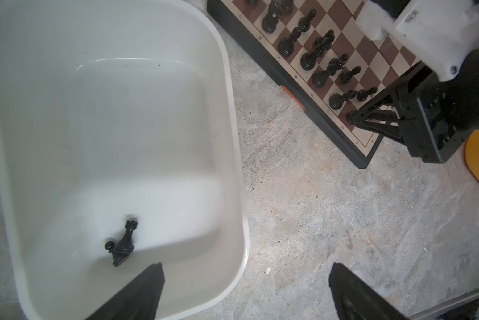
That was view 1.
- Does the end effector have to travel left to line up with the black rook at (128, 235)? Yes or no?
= Yes.
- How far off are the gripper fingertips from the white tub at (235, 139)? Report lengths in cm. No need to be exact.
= 10
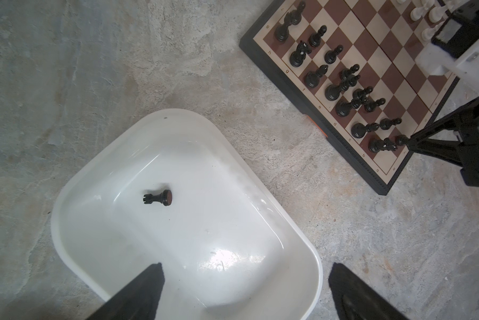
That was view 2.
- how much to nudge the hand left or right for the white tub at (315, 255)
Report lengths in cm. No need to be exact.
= right 7
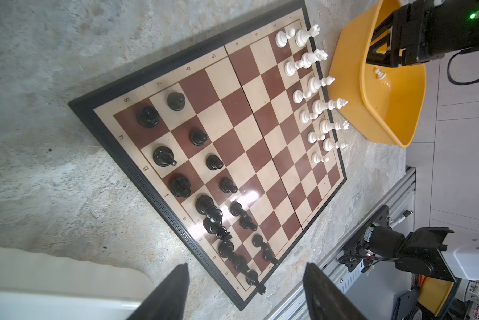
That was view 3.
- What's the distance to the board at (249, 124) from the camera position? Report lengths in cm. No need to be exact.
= 22
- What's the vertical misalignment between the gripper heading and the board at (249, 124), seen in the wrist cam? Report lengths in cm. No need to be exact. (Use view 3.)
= up 4
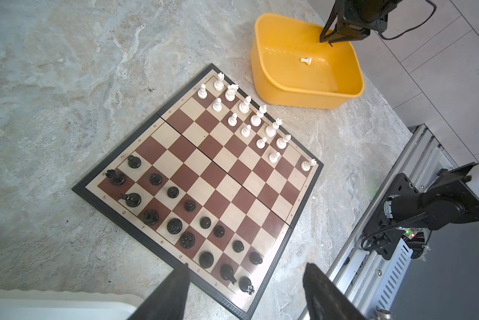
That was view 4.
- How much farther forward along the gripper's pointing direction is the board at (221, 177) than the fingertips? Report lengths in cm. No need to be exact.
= 20
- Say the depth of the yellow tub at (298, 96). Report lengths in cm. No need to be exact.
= 35
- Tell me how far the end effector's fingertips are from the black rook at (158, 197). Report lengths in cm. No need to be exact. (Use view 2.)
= 16
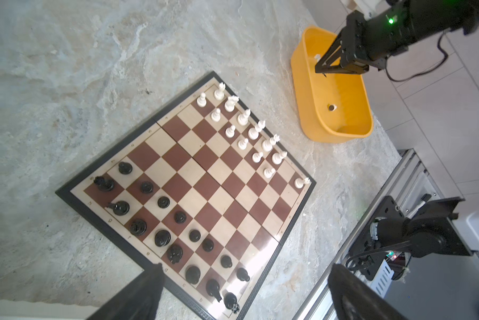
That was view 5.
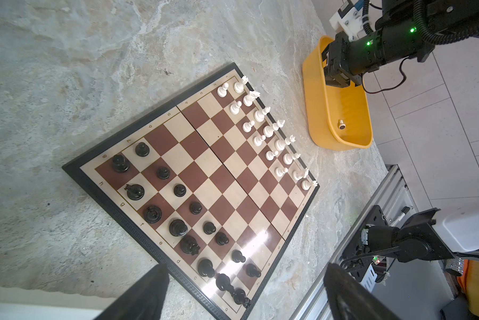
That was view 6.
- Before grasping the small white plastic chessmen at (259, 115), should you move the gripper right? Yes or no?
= Yes.
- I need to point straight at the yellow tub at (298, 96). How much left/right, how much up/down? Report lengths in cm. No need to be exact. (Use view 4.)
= right 11, up 5
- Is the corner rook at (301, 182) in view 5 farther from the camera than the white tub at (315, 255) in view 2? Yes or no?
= Yes.
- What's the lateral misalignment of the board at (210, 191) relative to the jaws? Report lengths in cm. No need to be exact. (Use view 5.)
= left 5
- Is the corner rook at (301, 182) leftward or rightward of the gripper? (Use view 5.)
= right
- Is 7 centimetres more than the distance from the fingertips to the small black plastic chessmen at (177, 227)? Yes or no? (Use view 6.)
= No.
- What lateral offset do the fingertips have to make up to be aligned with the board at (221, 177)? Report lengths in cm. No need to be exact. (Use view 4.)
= left 4
